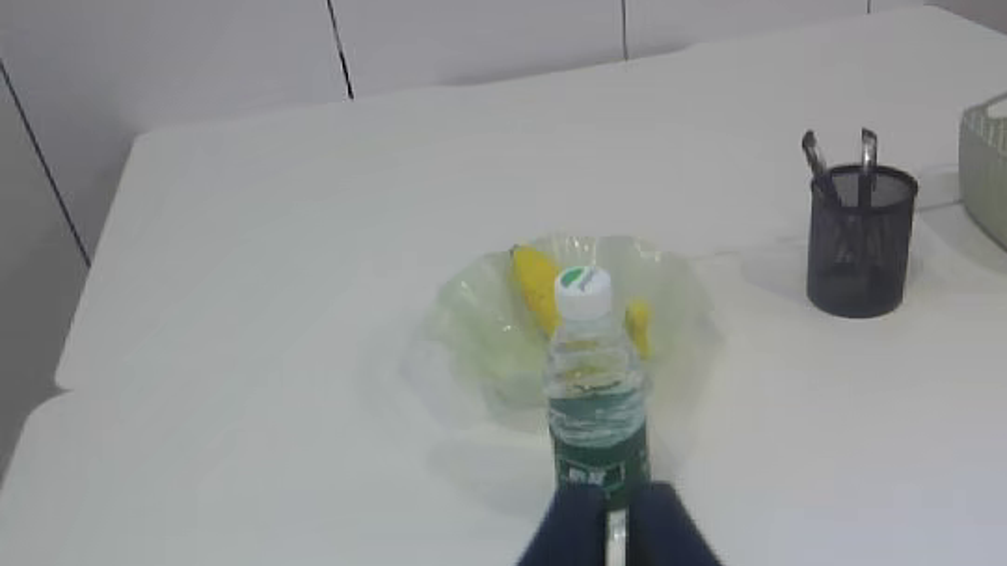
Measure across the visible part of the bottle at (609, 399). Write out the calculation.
Actual span ~ 5.4 cm
Endpoints: (550, 401), (643, 399)
Apparent span = sqrt((643 - 550)**2 + (401 - 399)**2) = 93 px
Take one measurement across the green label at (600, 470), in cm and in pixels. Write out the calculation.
Actual span ~ 5.5 cm
Endpoints: (558, 476), (648, 465)
Apparent span = sqrt((648 - 558)**2 + (476 - 465)**2) = 91 px
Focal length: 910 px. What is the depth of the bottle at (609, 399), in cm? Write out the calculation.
Depth = focal length * actual span / apparent span = 910 * 5.4 / 93 = 52.8 cm
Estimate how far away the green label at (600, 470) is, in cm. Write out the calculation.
Depth = focal length * actual span / apparent span = 910 * 5.5 / 91 = 55.0 cm
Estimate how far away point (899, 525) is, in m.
0.56
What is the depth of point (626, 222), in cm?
92.6
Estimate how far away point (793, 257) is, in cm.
84.3
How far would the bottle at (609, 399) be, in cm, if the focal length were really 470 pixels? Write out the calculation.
Depth = focal length * actual span / apparent span = 470 * 5.4 / 93 = 27.3 cm
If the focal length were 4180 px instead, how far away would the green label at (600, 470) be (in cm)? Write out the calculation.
Depth = focal length * actual span / apparent span = 4180 * 5.5 / 91 = 252.6 cm
